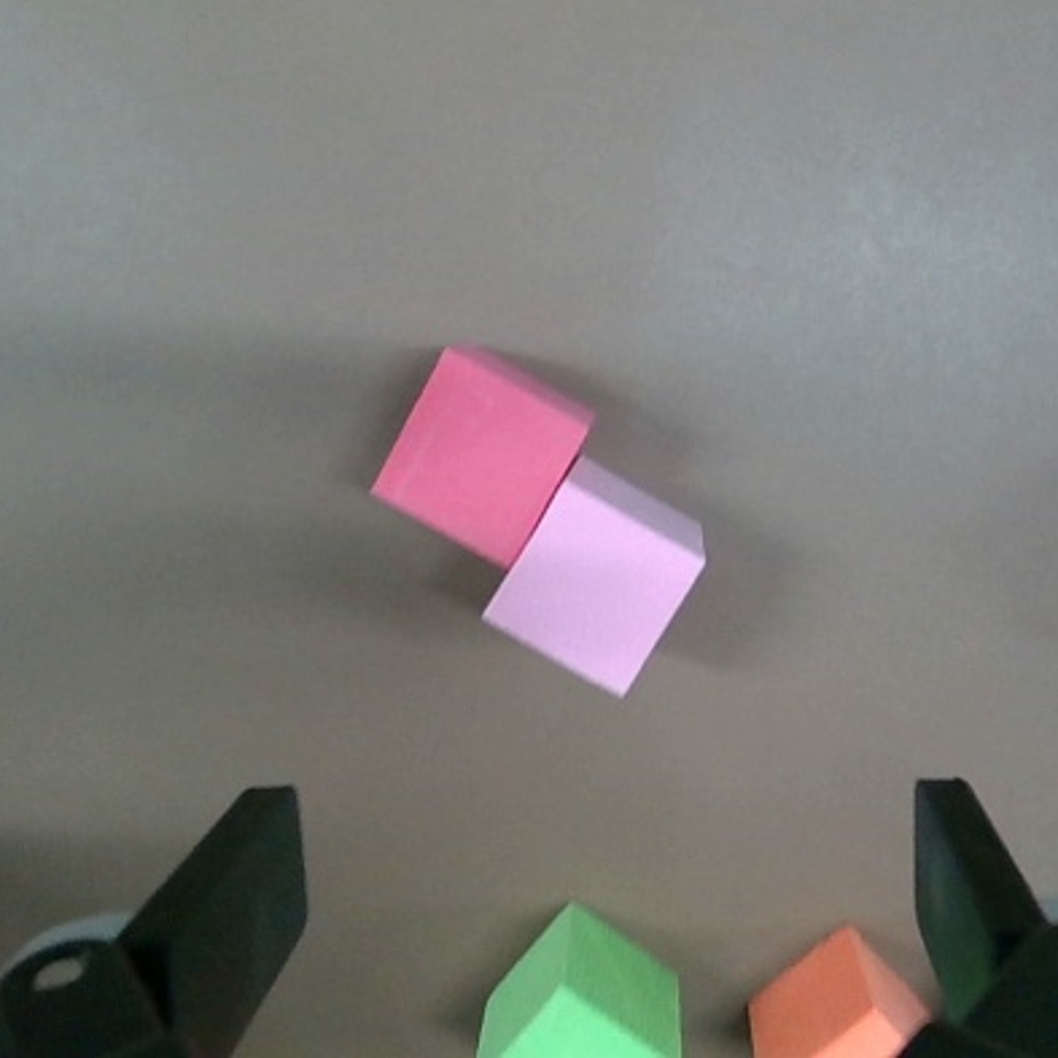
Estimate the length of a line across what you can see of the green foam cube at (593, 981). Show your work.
Actual size ≈ 7.5 cm
Edges: (502, 981), (677, 981)
Apparent size = 677 - 502 = 175 px
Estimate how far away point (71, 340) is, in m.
0.42
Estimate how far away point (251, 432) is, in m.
0.43
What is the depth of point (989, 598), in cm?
44.1
